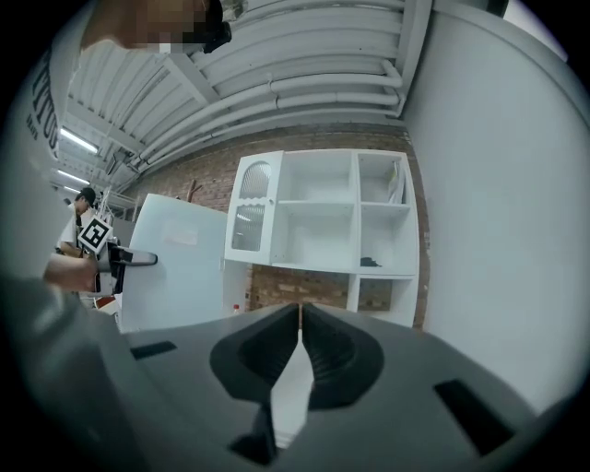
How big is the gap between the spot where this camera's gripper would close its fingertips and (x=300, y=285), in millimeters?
872

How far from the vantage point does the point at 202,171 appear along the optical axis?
138.0 centimetres

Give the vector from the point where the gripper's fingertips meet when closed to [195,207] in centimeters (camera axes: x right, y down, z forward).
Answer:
(-27.8, -12.8, 22.8)

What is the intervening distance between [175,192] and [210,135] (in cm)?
87.5

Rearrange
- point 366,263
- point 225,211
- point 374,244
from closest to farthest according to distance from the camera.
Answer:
point 366,263 → point 374,244 → point 225,211

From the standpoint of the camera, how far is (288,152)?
0.756 m

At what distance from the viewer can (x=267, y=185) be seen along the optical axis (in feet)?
2.398

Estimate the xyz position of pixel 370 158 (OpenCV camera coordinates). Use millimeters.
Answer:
(407, -433, 677)

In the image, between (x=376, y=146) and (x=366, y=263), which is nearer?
(x=366, y=263)

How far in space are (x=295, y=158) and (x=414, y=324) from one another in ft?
4.473

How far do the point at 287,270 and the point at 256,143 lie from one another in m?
1.275

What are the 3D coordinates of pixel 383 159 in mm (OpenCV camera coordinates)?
(486, -428, 667)

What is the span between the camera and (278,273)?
975 millimetres

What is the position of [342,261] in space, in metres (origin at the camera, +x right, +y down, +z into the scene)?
(0.272, 0.163, 0.820)

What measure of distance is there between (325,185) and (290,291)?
0.779m

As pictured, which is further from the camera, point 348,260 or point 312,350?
point 348,260

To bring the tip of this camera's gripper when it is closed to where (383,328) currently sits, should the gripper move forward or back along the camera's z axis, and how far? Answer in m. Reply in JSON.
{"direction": "back", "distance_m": 0.049}

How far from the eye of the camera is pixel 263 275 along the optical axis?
0.999 metres

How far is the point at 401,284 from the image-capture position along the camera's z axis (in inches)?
23.81

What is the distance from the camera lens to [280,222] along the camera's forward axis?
771 millimetres

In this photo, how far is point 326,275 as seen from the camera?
89.8cm

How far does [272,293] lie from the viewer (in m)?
0.961

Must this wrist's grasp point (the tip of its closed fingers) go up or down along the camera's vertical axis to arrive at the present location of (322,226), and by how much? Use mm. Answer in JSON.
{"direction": "up", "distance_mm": 107}

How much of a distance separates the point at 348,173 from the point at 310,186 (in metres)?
0.279

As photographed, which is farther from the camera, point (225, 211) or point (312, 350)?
point (225, 211)

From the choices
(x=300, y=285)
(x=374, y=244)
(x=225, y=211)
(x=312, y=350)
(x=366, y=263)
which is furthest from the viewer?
(x=225, y=211)

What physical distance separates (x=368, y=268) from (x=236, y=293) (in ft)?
2.606
